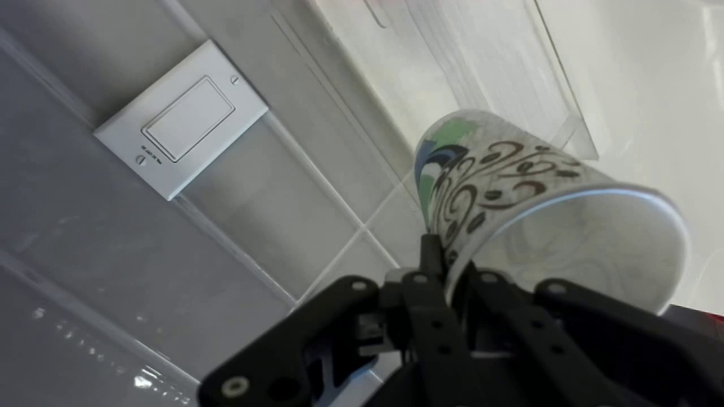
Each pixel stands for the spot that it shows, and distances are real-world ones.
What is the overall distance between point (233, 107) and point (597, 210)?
0.281m

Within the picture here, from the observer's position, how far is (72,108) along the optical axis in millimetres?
290

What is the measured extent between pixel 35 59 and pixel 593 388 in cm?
35.6

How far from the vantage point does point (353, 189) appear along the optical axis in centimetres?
42.7

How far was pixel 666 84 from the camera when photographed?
0.344 m

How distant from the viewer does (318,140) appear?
397mm

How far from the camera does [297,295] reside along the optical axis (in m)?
0.401

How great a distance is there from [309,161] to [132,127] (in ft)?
0.489

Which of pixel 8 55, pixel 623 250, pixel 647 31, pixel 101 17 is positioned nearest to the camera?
pixel 623 250

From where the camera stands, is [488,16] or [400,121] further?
[400,121]

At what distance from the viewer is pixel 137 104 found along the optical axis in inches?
12.08

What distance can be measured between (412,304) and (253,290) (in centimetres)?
29.3

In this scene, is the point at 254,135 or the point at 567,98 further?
the point at 567,98

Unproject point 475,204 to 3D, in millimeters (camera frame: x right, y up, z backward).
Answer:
(40, 0, -151)

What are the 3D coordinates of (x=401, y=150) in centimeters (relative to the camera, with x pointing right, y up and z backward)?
(3.9, 6.1, -45.2)

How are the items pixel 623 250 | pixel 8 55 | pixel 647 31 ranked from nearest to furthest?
pixel 623 250
pixel 8 55
pixel 647 31

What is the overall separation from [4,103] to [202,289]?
18.6 cm

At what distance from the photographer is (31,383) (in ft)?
0.954

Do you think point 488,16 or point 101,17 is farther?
point 488,16

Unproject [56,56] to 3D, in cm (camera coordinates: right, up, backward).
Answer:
(-21.1, 10.2, -28.4)

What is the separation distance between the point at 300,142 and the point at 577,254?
0.883ft

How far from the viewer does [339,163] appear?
1.355 feet

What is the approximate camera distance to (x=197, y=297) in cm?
34.9
